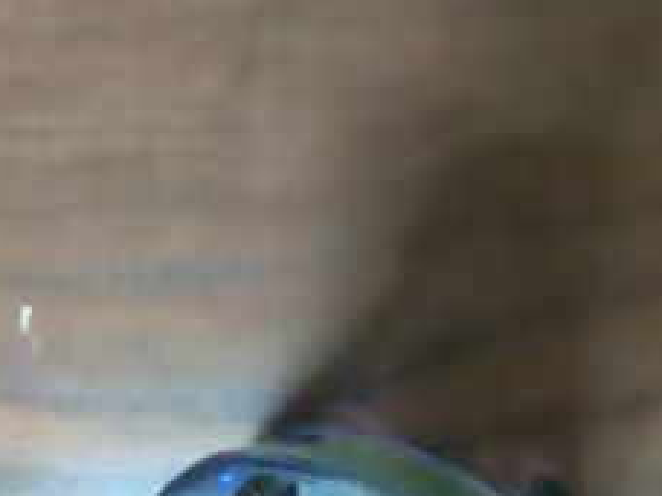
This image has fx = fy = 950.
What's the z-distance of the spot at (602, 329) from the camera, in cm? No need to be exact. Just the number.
22
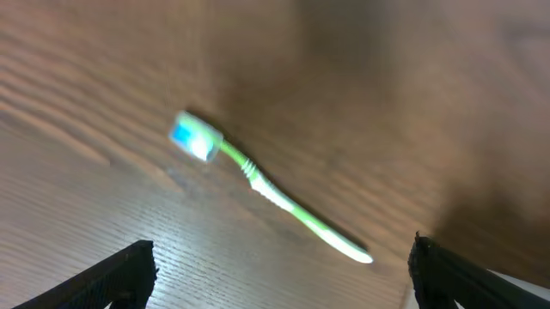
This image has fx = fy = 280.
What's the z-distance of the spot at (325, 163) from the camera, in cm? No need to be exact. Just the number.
23
